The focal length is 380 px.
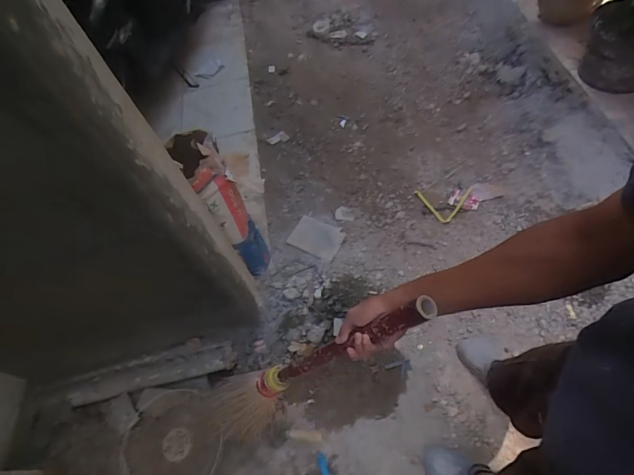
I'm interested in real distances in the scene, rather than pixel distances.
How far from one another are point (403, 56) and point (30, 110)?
7.692 ft

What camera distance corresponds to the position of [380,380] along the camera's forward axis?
1403 mm

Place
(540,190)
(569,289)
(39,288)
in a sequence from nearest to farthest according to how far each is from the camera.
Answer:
(569,289) → (39,288) → (540,190)

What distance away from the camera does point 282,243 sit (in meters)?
1.798

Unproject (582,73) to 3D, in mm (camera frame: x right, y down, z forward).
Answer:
(1280, -790, 1822)

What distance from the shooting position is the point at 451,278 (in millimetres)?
523

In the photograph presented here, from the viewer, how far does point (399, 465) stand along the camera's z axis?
4.161 ft

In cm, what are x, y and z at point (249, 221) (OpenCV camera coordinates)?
(-27.6, -6.6, 155.2)

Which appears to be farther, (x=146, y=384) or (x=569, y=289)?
(x=146, y=384)

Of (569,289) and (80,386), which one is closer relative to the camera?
(569,289)

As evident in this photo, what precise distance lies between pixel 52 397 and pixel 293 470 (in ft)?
3.460

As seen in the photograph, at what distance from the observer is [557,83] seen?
6.631 ft

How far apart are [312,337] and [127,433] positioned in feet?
2.635

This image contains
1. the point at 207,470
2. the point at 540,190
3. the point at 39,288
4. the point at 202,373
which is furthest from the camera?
the point at 540,190

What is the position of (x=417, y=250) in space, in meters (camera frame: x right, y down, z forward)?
(0.442, 0.056, 1.669)

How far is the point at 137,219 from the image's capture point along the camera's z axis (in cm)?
91.1

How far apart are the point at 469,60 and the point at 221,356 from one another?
2273mm

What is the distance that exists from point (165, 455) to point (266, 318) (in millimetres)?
606

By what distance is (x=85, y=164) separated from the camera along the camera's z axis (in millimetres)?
726

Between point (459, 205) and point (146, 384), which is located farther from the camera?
point (459, 205)

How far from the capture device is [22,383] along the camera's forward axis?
5.338 ft

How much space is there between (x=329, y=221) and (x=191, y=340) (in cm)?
81.4

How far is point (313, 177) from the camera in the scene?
2.024m
